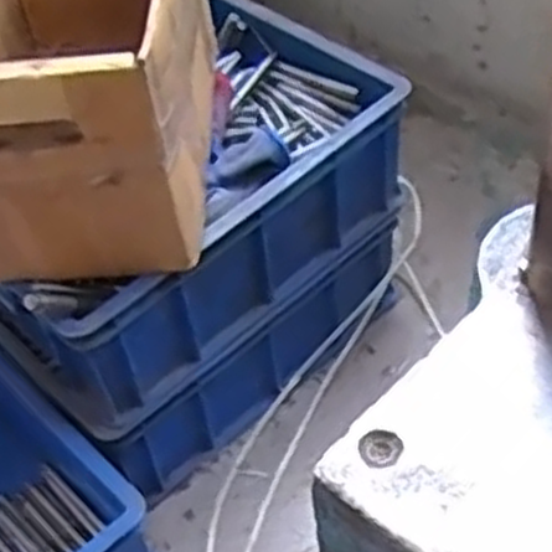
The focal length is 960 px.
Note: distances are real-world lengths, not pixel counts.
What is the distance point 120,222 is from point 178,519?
1.146ft

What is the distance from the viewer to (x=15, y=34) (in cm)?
91.6

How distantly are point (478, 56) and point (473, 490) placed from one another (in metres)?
0.95

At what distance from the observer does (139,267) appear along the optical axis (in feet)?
2.50

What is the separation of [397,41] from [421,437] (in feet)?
3.14

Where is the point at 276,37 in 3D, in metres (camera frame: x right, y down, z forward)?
(0.000, -0.245, 1.004)

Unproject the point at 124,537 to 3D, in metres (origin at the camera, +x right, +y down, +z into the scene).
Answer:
(-0.123, 0.213, 0.776)

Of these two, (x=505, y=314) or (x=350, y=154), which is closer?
(x=505, y=314)

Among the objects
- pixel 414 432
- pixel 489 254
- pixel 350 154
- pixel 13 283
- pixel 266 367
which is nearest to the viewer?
pixel 414 432

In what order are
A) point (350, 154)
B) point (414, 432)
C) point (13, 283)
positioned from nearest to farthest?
point (414, 432), point (13, 283), point (350, 154)

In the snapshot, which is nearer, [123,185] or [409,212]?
[123,185]

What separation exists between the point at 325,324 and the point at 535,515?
57.1cm

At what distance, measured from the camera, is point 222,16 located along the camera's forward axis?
3.291ft

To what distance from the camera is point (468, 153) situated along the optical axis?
4.207ft

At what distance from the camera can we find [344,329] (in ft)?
3.31

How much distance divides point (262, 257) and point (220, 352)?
102mm

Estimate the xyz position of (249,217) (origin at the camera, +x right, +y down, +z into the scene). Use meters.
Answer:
(-0.022, -0.049, 0.813)

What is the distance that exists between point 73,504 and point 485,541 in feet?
2.00

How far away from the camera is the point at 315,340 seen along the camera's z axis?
1.01 metres

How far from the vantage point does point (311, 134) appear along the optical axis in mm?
928

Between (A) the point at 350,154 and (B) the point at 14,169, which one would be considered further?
(A) the point at 350,154

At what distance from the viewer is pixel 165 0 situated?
685 millimetres

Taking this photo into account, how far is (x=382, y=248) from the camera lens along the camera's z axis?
1.00 meters
